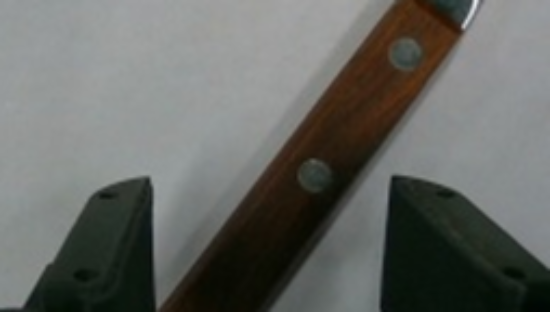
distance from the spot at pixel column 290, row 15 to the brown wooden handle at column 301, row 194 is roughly 1.4 inches
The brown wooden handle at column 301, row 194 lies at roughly 4.5 inches from the camera.
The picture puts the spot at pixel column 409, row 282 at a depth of 3.6 inches.
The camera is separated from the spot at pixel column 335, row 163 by 4.5 inches.
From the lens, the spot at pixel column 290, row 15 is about 4.8 inches away.
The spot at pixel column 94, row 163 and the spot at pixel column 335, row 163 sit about 1.8 inches from each other.
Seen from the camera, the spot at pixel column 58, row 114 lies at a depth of 4.7 inches.
